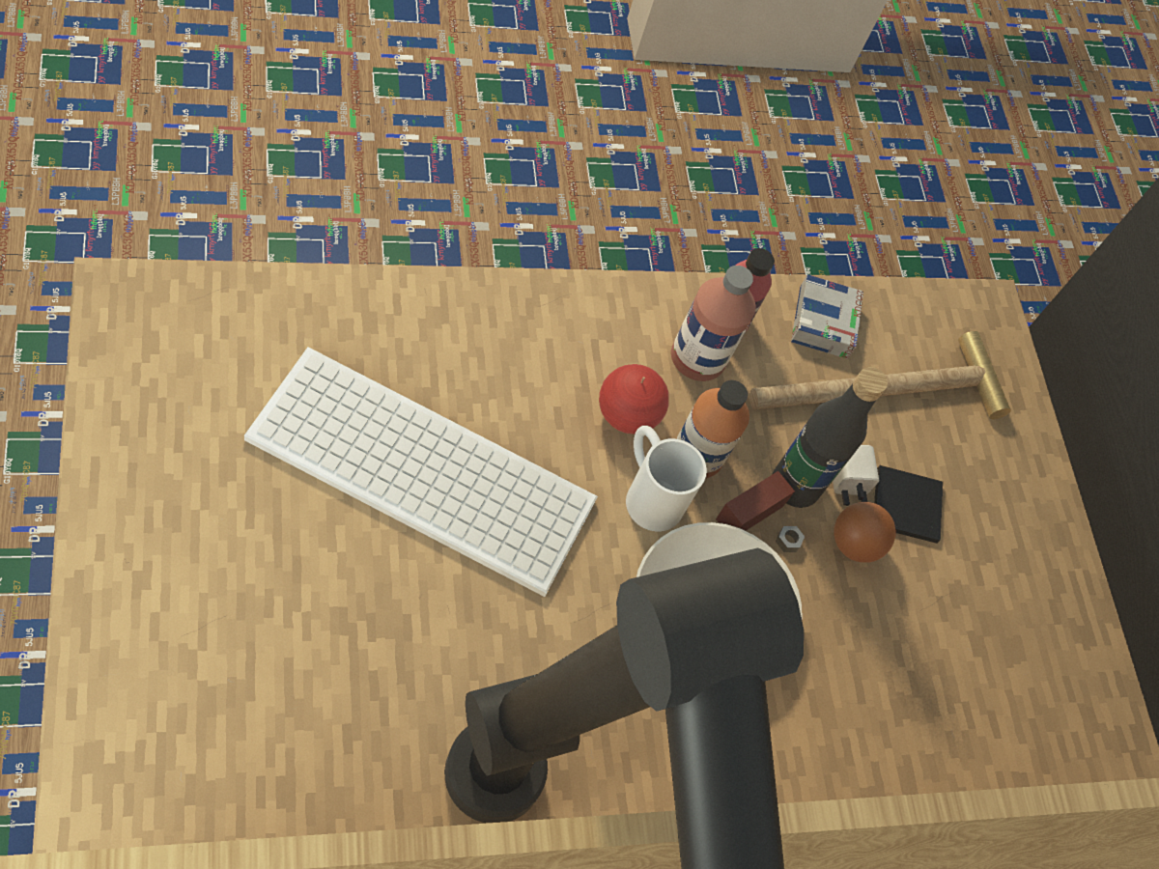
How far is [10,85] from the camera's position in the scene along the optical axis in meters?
2.436

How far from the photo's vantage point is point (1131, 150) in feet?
9.600

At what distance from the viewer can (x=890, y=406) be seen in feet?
5.455

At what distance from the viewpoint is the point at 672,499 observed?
1451mm

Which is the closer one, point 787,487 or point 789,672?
point 789,672

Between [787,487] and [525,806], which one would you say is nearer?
[525,806]

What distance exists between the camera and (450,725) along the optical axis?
4.492ft

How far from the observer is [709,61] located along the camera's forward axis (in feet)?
9.149

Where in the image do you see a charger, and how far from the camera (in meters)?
(858, 475), 1.557 meters

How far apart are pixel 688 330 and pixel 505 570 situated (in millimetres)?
350

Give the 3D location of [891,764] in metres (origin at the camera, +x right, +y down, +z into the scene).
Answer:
(0.323, 0.341, 1.442)

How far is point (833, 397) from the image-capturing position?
64.18 inches

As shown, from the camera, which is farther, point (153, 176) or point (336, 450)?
point (153, 176)

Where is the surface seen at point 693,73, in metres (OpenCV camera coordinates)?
(0.228, -0.720, 2.780)

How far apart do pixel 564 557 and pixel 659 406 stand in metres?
0.199

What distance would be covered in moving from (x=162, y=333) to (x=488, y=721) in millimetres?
623

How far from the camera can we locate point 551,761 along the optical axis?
137.2 centimetres

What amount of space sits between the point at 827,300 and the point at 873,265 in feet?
3.257

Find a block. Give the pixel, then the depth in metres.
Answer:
(756, 503), 1.515 metres
